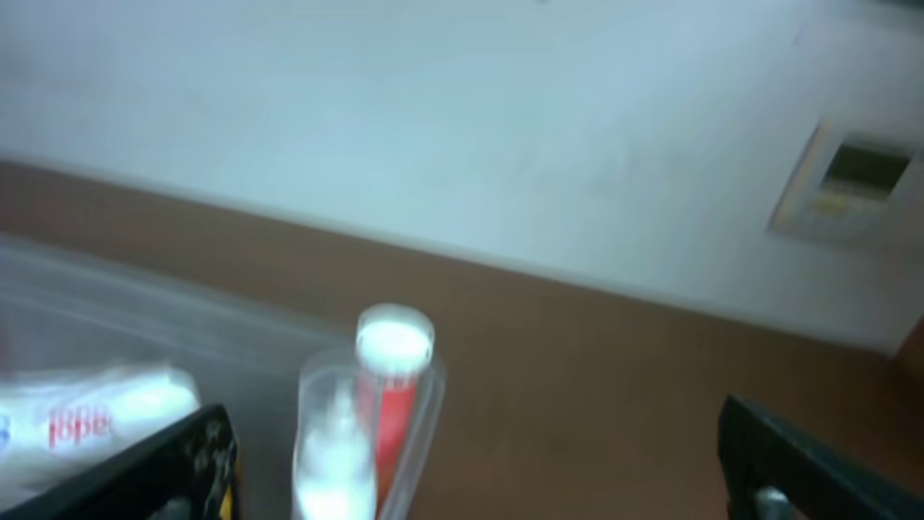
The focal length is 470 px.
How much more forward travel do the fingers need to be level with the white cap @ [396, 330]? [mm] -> 109 mm forward.
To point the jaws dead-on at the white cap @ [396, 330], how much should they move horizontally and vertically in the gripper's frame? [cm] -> Move the gripper 2.9 cm to the left and 4.8 cm down.
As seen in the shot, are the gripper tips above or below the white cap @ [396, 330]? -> The gripper tips appear below the white cap @ [396, 330] in the shot.
